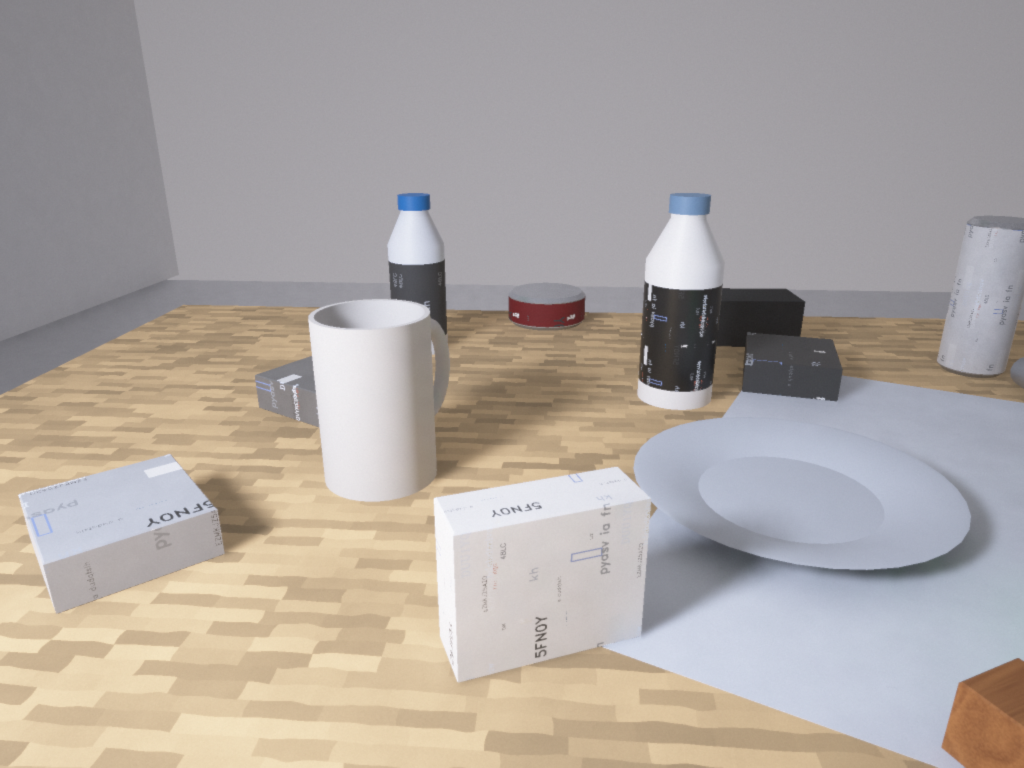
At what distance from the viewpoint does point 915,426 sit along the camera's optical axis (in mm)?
536

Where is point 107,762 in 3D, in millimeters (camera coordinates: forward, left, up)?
(260, 145, -136)

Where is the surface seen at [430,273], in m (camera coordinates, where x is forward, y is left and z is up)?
(0.671, 0.076, 0.103)

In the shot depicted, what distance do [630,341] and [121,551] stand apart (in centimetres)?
51.2

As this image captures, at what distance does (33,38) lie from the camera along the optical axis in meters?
3.944

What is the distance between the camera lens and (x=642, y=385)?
22.90 inches

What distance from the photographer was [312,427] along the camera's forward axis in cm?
53.7

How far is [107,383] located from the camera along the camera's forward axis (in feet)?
2.050

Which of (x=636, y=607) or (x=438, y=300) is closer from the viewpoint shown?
(x=636, y=607)

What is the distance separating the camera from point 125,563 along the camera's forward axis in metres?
0.350

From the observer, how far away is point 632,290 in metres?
4.884

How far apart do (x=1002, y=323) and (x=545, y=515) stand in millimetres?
530

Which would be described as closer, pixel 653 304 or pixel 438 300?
pixel 653 304

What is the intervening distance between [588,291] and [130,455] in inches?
176.55

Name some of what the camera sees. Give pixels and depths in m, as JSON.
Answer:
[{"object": "box", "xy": [119, 530], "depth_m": 0.352}]

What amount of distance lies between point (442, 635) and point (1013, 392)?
0.541 metres

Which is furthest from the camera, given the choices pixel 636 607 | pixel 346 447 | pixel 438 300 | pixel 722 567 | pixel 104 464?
pixel 438 300

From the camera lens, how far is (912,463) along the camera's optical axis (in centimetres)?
44.7
